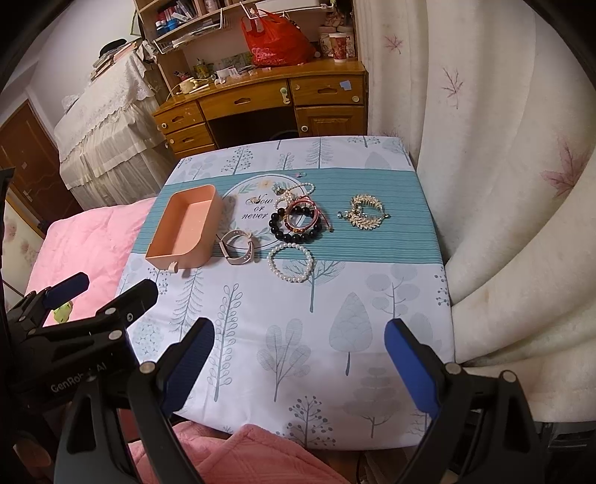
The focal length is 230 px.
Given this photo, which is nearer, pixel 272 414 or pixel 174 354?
pixel 174 354

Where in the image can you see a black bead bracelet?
(287, 238)

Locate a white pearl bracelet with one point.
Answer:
(291, 263)

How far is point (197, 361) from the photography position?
3.53 inches

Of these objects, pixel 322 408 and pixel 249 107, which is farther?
pixel 249 107

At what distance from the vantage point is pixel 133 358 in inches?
3.01

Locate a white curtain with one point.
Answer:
(503, 187)

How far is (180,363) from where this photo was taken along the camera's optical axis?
74mm

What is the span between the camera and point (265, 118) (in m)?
1.299

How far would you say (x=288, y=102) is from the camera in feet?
2.967

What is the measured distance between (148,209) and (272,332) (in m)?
0.744

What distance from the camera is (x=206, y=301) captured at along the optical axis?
14.06 inches

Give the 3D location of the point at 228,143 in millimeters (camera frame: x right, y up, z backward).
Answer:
(-447, 708, -1256)

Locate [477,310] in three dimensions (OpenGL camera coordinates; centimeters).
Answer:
(22.0, -6.7, -21.2)

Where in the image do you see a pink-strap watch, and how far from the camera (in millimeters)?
(239, 246), 403 millimeters

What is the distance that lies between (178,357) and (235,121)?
4.943ft

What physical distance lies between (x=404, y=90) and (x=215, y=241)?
62.5cm

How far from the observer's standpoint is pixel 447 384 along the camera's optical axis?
0.062m

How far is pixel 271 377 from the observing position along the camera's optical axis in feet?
0.925

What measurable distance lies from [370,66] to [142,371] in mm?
1000

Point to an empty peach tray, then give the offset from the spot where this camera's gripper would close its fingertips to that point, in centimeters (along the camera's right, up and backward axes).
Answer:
(182, 231), offset (-25.5, 9.1, -32.0)

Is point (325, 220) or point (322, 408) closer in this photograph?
point (322, 408)
